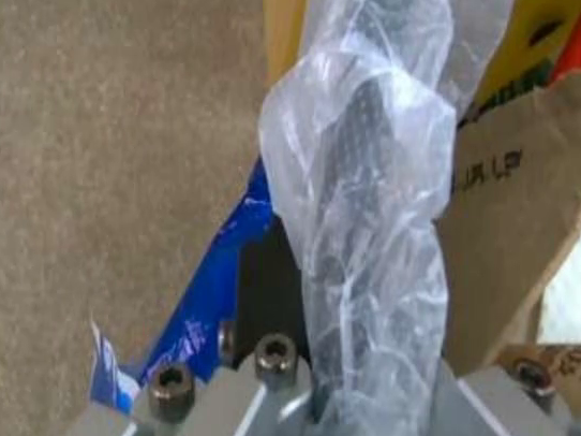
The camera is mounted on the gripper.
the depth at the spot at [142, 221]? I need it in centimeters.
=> I'd say 46.5 cm.
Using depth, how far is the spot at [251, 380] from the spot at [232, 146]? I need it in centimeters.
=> Close to 42.2 cm.
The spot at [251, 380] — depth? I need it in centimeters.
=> I'd say 9.4 cm.
